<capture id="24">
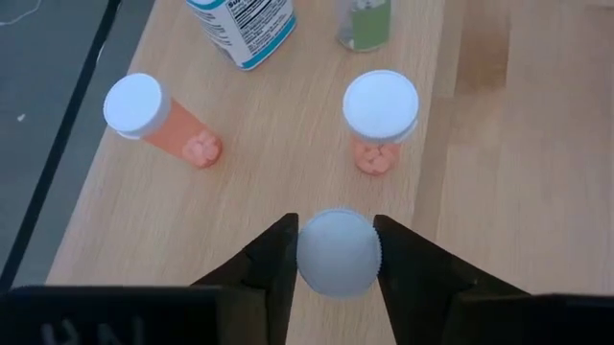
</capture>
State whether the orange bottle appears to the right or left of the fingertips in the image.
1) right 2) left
2
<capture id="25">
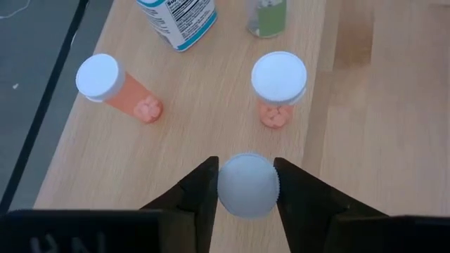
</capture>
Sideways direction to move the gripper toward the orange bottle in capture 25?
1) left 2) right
1
